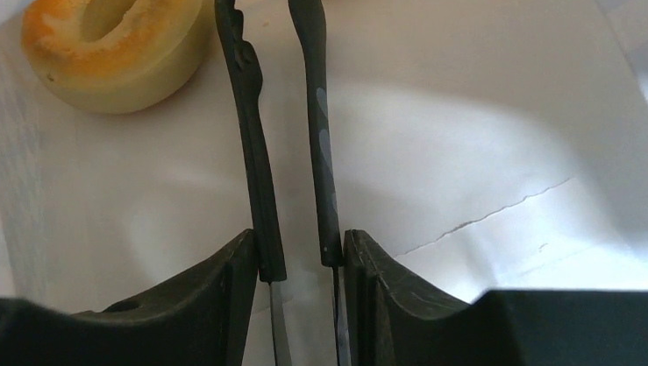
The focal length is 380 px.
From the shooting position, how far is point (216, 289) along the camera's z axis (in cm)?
9.7

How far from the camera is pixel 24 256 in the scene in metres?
0.178

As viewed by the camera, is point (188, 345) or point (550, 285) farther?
point (550, 285)

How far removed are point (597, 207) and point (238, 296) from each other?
0.136m

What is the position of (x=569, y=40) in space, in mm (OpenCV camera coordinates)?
(108, -63, 168)

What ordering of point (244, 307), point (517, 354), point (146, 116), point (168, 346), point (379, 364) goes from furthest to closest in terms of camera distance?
point (146, 116)
point (244, 307)
point (379, 364)
point (168, 346)
point (517, 354)

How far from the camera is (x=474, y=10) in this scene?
18.0cm

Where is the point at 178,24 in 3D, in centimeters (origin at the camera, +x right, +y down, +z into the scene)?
(-6.3, -6.8, 16.4)

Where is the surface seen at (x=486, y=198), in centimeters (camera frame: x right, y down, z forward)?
(6.5, 0.6, 15.2)

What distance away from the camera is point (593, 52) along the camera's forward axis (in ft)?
0.538

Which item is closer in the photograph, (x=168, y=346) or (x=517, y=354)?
(x=517, y=354)

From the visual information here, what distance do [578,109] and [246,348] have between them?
16.6 centimetres

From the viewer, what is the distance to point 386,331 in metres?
0.081

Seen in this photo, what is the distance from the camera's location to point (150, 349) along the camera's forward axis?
5.8 centimetres

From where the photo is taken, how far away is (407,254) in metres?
0.150

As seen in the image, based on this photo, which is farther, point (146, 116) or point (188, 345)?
point (146, 116)

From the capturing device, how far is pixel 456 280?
14.4 cm

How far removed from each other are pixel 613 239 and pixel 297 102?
0.139 m

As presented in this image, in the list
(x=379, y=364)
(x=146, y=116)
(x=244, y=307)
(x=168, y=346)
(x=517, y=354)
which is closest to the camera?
(x=517, y=354)

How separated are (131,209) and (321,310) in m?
0.101

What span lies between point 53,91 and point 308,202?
0.403 feet

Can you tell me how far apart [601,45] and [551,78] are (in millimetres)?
27

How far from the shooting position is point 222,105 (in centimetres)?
18.5
